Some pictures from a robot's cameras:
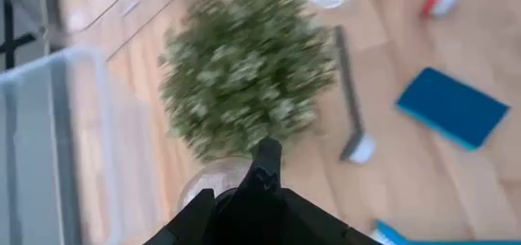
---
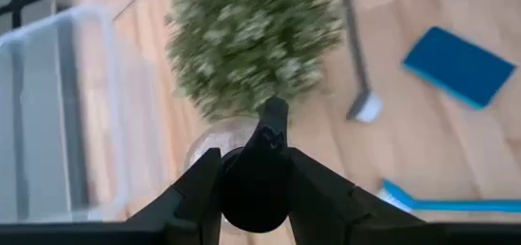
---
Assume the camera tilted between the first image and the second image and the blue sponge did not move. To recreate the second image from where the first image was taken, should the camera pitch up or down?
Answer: Down.
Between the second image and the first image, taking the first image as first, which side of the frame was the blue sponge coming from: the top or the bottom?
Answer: The bottom.
